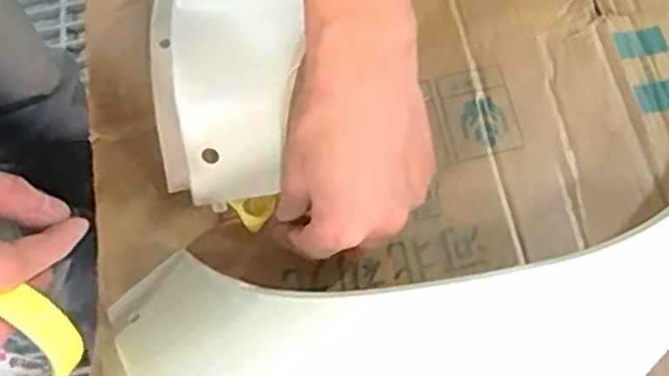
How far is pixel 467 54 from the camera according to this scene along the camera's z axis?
44.5 centimetres

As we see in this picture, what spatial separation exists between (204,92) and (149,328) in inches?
5.10

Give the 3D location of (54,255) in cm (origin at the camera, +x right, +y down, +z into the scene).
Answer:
(-12.6, 2.9, 35.0)

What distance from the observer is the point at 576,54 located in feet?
1.423

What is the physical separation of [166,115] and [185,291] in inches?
4.20

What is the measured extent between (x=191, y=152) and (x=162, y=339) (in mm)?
104

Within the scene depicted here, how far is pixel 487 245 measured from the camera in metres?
0.403

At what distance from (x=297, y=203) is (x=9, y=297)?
13.9 centimetres

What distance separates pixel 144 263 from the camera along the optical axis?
1.473ft

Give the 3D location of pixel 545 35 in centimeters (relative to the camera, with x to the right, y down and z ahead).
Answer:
(14.5, -10.5, 44.1)

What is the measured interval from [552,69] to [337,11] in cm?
19.6

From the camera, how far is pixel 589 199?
40.2 centimetres

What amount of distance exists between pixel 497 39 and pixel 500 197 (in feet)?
0.371

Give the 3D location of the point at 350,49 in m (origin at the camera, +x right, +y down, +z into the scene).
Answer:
(0.008, -0.063, 0.305)

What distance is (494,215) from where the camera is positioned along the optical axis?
409 mm

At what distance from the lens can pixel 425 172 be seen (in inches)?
14.06

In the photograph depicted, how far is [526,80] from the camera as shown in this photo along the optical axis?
17.03 inches

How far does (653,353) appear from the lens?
0.362 metres
